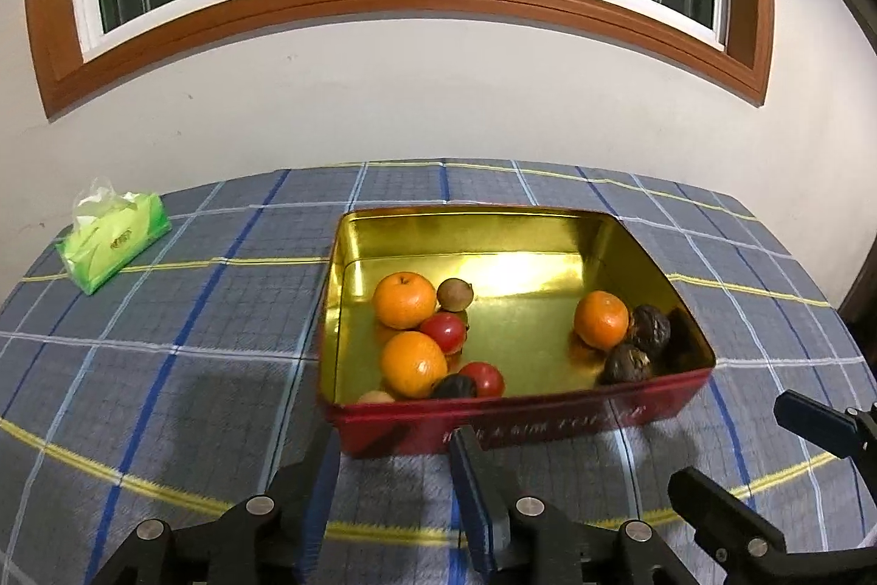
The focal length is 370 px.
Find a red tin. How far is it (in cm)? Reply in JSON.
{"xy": [513, 422], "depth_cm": 17.6}
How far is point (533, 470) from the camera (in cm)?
18.8
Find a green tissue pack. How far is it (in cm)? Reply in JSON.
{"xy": [114, 239], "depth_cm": 32.0}
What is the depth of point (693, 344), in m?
0.19
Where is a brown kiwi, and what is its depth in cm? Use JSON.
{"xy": [455, 294], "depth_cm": 25.5}
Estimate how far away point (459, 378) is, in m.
0.18
